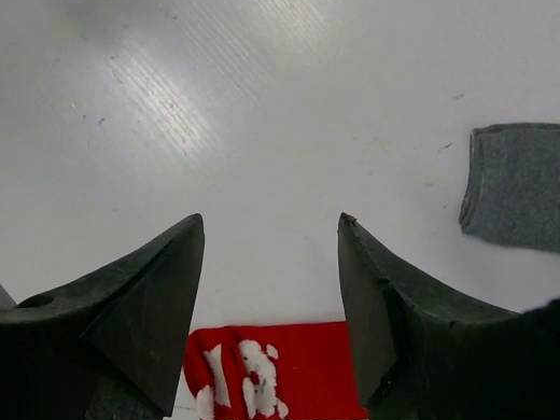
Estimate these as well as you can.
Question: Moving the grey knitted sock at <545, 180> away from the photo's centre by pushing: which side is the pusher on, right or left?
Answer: left

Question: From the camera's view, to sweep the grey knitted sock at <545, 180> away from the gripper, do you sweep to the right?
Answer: yes

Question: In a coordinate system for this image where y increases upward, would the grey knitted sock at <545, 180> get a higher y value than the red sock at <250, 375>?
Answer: yes

